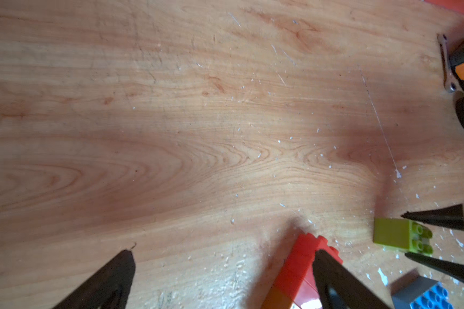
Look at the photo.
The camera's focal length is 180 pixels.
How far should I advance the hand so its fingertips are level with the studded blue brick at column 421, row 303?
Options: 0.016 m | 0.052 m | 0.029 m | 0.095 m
0.052 m
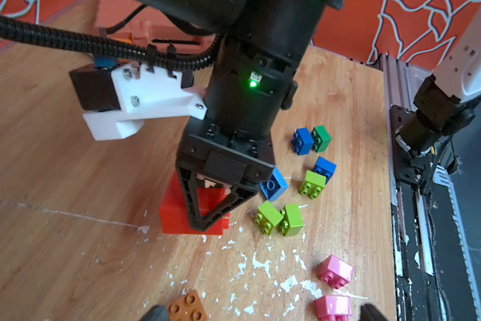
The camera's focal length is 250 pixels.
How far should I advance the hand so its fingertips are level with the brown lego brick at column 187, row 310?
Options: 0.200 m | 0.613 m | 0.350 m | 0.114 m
0.114 m
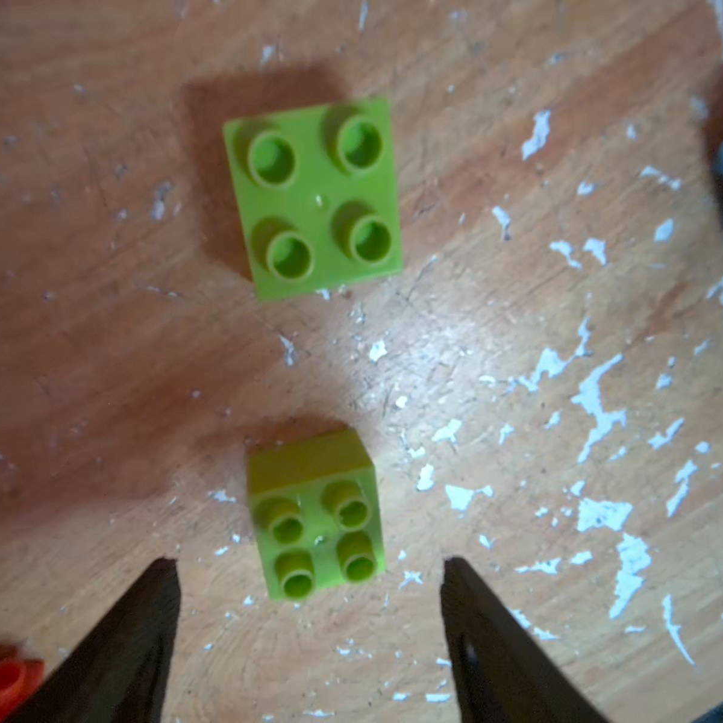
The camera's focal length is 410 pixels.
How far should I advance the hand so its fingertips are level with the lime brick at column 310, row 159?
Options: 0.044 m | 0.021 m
0.021 m
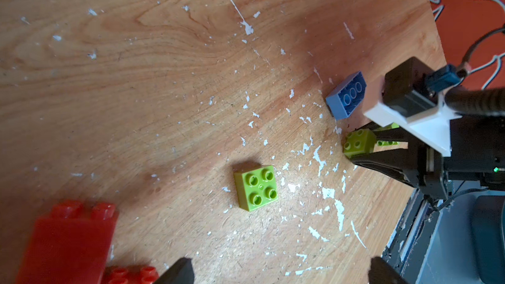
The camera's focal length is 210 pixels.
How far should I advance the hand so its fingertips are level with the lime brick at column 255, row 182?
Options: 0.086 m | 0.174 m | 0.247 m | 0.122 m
0.086 m
